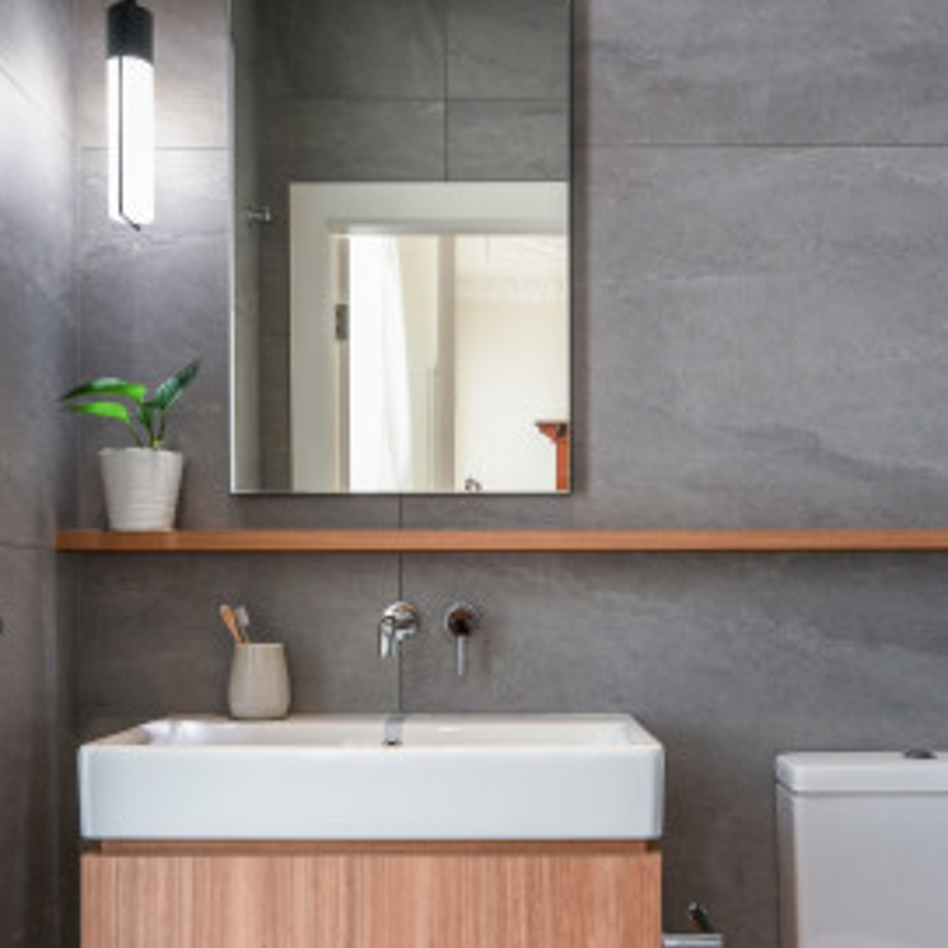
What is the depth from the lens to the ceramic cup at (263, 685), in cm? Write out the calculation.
Opposite edges: (259, 640), (259, 722)
True span across the line of sight ≈ 11.5 cm
Span in the image = 722 - 640 = 82 px
Focal length ≈ 1510 px
Depth = focal length * true span / span in the image = 1510 * 11.5 / 82 = 211.8 cm
